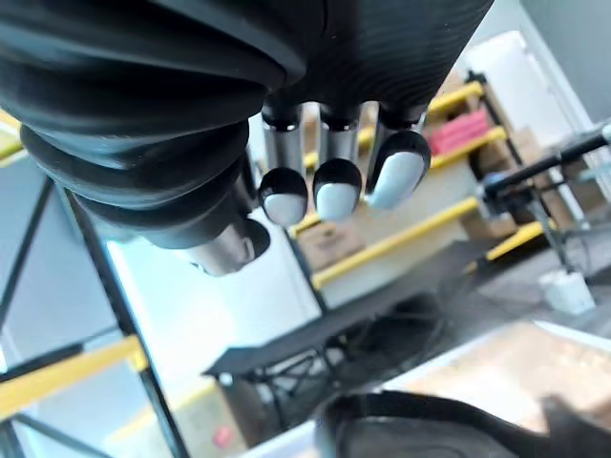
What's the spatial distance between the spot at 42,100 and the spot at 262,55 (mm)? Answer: Straight line: 32mm.
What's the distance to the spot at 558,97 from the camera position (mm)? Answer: 1625mm or so.
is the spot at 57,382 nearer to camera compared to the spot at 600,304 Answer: Yes
